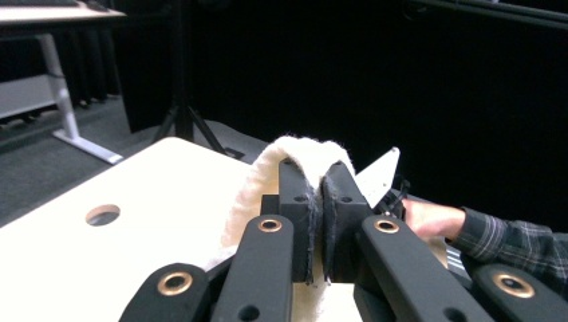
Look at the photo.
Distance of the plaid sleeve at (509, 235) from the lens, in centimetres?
41.9 centimetres.

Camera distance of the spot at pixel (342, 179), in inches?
Roughly 3.7 inches.

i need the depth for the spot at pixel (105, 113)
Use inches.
It's 78.7 inches away.

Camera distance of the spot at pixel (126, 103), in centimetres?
It's 151.6 centimetres away.

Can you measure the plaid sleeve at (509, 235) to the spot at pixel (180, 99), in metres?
Roughly 1.357 metres.

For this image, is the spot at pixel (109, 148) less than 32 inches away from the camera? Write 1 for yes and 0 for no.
0

